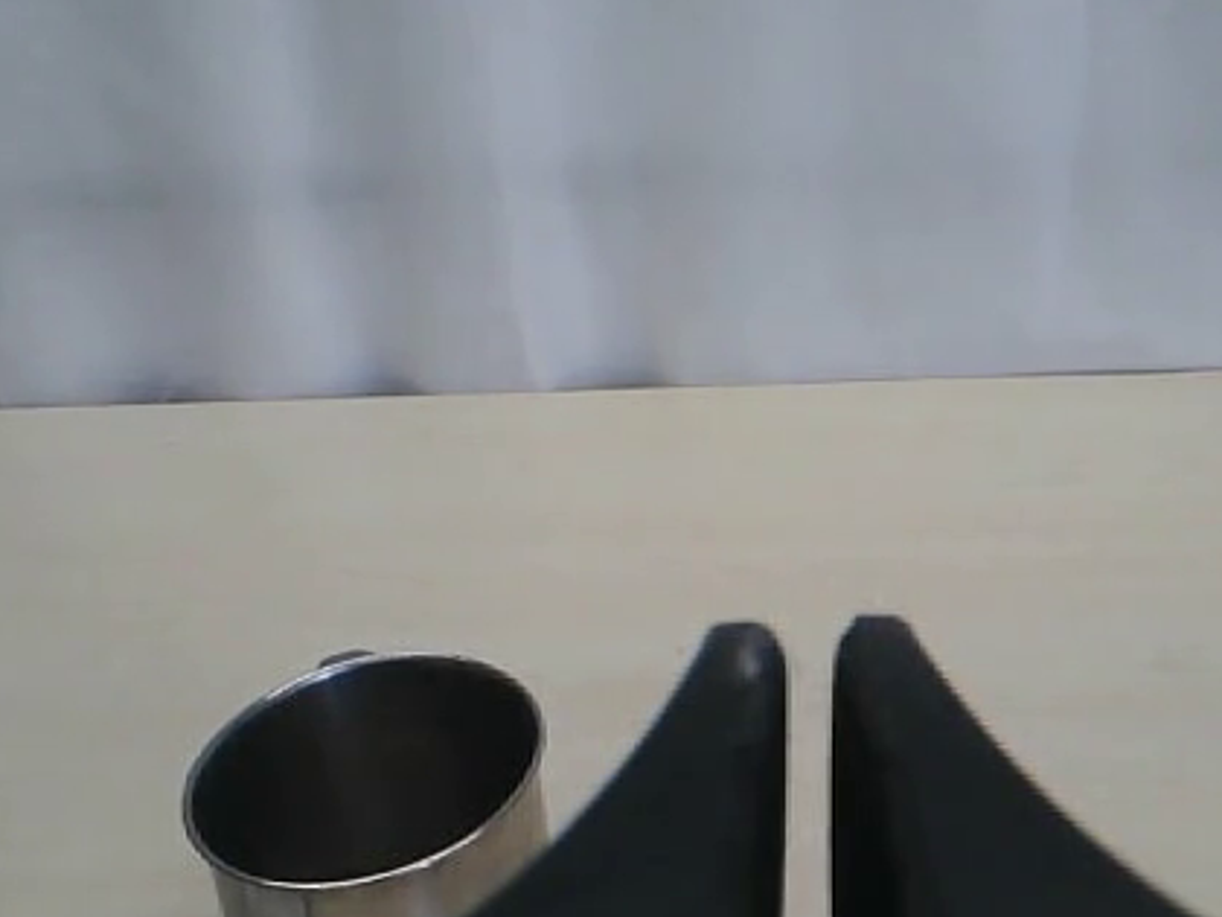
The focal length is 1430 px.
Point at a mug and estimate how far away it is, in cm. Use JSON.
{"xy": [365, 802], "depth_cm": 40.0}
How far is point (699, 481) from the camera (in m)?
0.658
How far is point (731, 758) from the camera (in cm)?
9.0
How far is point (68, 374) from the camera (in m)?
0.763
